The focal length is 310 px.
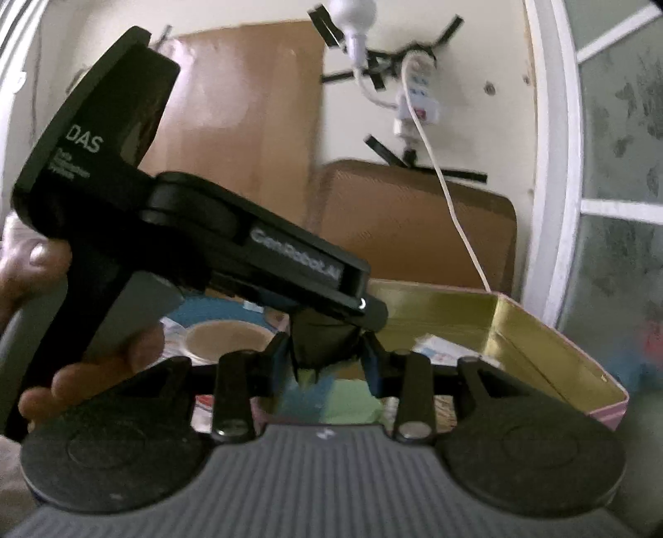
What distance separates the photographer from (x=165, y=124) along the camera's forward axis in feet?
1.724

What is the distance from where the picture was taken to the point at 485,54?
41.3 centimetres

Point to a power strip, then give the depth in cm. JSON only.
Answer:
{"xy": [418, 99], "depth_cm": 39.4}

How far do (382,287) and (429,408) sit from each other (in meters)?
0.368

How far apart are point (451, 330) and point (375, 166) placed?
0.282 m

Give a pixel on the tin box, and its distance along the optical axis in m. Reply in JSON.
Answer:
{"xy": [539, 335], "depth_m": 0.302}

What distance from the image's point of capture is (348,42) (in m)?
0.378

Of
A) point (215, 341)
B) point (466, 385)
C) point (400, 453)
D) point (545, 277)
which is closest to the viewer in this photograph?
point (400, 453)

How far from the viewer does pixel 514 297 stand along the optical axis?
48.1 centimetres

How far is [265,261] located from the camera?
3.48 inches

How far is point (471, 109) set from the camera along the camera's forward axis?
0.443 m

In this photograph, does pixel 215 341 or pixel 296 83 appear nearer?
pixel 215 341

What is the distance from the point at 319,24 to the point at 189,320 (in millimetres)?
555

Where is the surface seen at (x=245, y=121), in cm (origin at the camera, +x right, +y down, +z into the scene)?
(-13.7, -25.6, 49.7)

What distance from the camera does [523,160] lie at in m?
0.442

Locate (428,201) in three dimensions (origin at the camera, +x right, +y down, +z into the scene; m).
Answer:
(0.163, -0.098, 0.450)

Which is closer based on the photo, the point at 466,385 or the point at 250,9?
the point at 466,385

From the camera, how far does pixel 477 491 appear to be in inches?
1.44

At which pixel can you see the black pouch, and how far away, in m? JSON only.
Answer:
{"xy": [320, 340], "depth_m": 0.119}

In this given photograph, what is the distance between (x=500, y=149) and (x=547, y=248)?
0.190 metres
